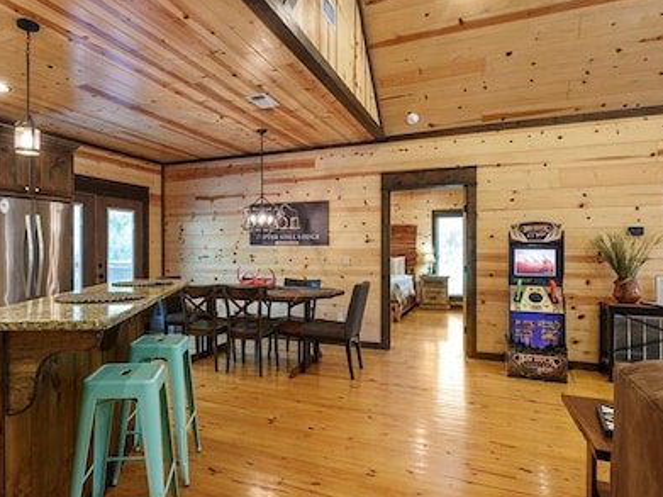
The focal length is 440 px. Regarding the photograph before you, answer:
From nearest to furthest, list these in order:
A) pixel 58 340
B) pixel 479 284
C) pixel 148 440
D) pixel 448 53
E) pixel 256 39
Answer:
1. pixel 58 340
2. pixel 148 440
3. pixel 256 39
4. pixel 448 53
5. pixel 479 284

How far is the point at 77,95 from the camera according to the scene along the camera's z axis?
360 centimetres

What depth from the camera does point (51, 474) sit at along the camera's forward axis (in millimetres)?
1653

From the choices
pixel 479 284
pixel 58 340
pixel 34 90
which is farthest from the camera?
pixel 479 284

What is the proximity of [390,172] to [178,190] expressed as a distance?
329cm

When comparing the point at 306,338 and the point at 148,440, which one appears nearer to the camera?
the point at 148,440

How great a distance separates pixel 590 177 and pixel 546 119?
2.51 feet

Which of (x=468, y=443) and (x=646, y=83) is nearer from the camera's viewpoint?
(x=468, y=443)

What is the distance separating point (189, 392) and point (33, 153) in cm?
177

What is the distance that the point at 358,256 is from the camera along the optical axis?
586 centimetres

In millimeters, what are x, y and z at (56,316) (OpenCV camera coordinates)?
(-935, 230, 1360)

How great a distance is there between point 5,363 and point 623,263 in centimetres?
521

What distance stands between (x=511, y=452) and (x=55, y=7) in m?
3.84

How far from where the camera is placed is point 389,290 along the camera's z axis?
566 centimetres

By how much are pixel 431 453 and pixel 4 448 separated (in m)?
2.42

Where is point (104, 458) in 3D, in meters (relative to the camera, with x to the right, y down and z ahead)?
(-1.09, 1.00, 1.94)

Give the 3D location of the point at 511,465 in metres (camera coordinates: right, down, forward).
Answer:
(1.04, 1.30, 2.82)

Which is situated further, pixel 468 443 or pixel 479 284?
pixel 479 284

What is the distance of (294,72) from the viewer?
326cm

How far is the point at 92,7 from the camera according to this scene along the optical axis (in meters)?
2.28

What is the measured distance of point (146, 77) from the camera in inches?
128

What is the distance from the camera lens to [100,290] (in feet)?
7.69

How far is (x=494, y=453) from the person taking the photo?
2972mm
